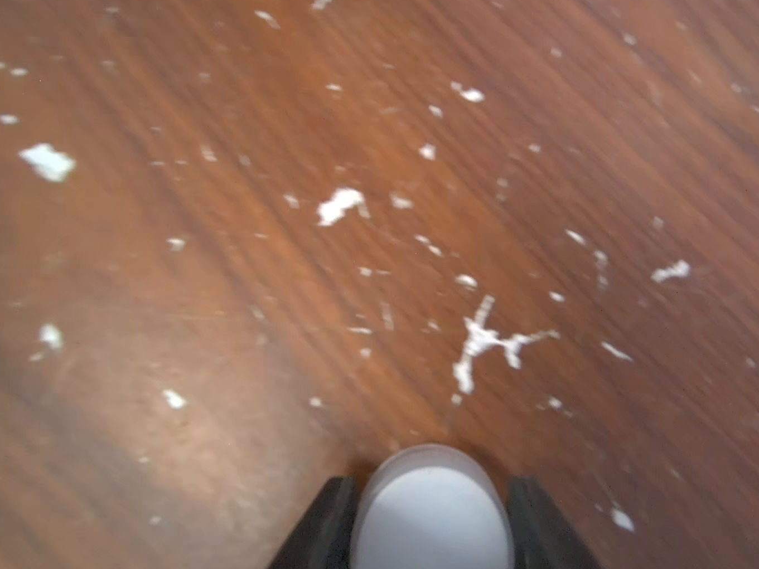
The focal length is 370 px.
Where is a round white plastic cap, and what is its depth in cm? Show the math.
Location: (432, 538)
Edges: (353, 530), (509, 530)
Size in pixels = 509 - 353 = 156 px
Real size ≈ 3.4 cm
Distance from the camera = focal length × real size / size in pixels = 370 × 3.4 / 156 = 8.1 cm
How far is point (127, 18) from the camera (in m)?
0.122
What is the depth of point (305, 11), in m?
0.129
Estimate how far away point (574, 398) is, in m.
0.113
